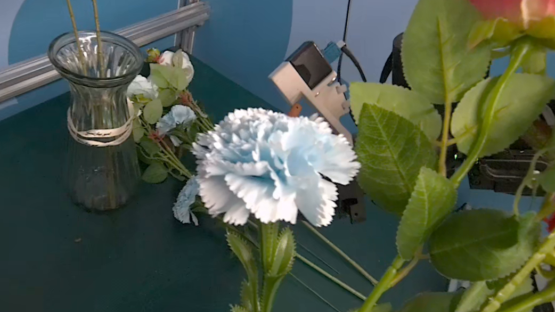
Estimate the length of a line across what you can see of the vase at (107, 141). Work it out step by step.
Physical size ≈ 21.6 cm
Opposite edges: (92, 31), (116, 207)
Apparent size = √((116 - 92)² + (207 - 31)²) = 178 px
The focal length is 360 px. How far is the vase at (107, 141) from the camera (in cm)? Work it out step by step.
Depth = focal length · physical size / apparent size = 360 · 21.6 / 178 = 43.7 cm
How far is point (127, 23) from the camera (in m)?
0.679
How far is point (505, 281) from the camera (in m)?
0.175
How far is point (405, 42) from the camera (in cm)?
19.2
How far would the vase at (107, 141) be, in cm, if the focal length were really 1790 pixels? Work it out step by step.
Depth = focal length · physical size / apparent size = 1790 · 21.6 / 178 = 217.2 cm
